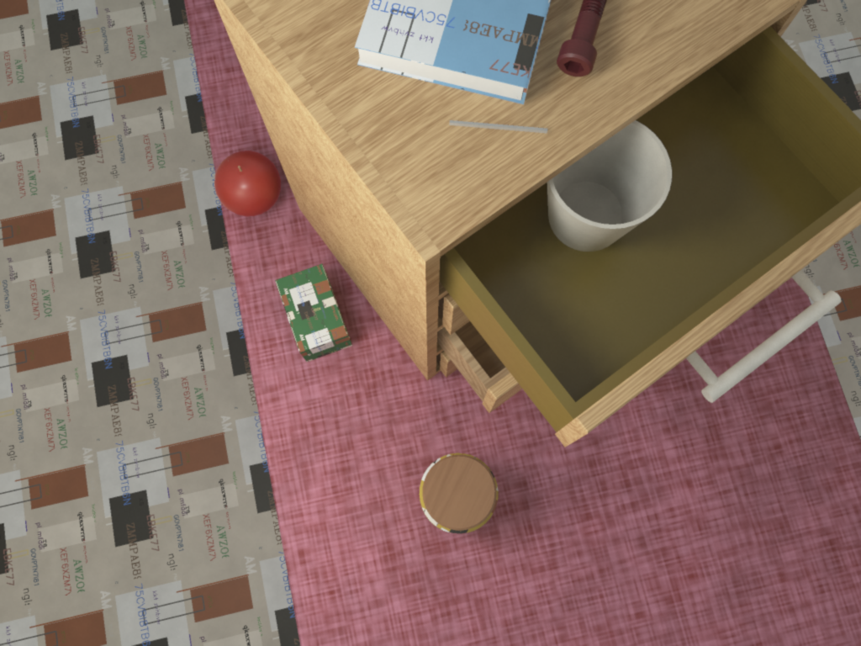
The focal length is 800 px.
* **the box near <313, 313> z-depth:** 89 centimetres
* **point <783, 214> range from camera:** 63 centimetres
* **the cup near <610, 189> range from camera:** 63 centimetres
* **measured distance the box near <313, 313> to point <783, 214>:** 49 centimetres
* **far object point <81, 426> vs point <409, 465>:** point <81, 426>
